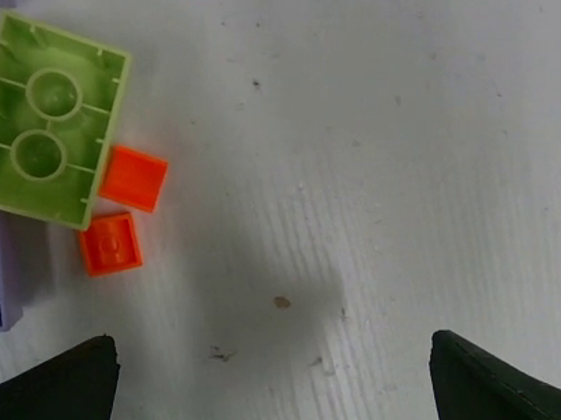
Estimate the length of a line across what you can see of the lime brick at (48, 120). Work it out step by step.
Real size ≈ 4.7 cm
Opposite edges: (24, 215), (71, 33)
Size in the image = sqrt((71 - 24)^2 + (215 - 33)^2) = 188 px
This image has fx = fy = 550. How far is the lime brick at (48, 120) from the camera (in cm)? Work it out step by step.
Distance from the camera = focal length * real size / size in the image = 550 * 4.7 / 188 = 13.8 cm
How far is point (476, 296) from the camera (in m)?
0.201
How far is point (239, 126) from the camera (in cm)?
17.0
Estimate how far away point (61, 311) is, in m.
0.164
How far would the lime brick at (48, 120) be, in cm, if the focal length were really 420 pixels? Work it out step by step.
Distance from the camera = focal length * real size / size in the image = 420 * 4.7 / 188 = 10.5 cm
